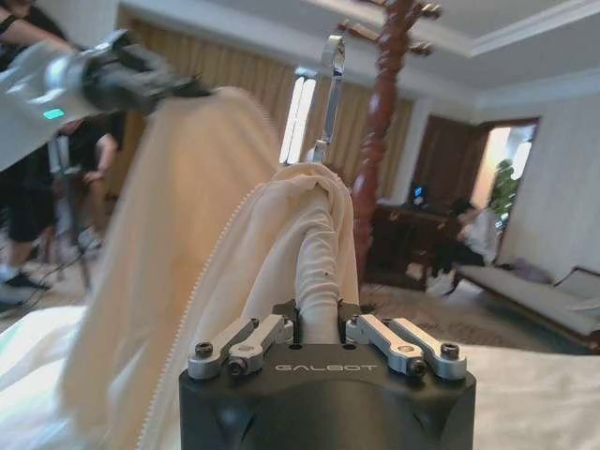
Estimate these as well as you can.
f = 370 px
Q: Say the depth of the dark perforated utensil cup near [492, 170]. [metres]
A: not in this picture
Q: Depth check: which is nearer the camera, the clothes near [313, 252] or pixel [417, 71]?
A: the clothes near [313, 252]
